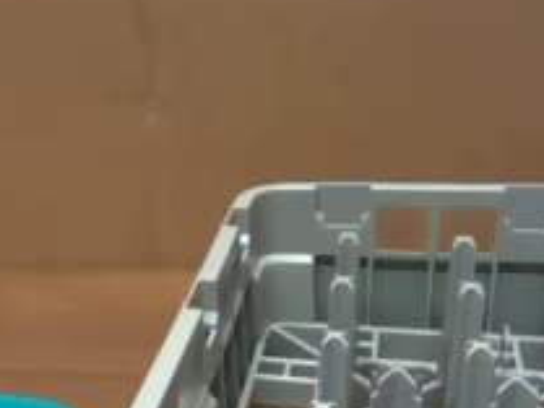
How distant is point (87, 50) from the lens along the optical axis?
585 millimetres

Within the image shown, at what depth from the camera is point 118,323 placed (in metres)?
0.551

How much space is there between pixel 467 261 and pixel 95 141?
272 millimetres

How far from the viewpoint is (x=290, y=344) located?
481 millimetres

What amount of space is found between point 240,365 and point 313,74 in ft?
0.721

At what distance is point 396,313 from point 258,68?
0.187m

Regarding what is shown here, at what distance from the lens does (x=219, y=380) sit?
0.387 meters

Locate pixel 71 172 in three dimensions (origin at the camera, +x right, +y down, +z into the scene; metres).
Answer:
(-0.146, -0.024, 0.614)

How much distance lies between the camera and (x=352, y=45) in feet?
1.881

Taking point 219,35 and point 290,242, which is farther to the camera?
point 219,35

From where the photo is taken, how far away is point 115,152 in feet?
1.990

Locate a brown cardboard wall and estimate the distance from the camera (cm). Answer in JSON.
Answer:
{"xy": [3, 16], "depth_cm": 58.1}

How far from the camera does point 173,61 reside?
0.583m

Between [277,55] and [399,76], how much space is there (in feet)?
0.250

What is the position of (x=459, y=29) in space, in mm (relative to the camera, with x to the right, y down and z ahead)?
(106, -102, 566)

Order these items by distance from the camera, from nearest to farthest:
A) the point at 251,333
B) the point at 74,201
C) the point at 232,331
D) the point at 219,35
1. the point at 232,331
2. the point at 251,333
3. the point at 219,35
4. the point at 74,201

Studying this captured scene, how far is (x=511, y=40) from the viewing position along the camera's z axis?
22.29 inches

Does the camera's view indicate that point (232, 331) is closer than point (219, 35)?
Yes
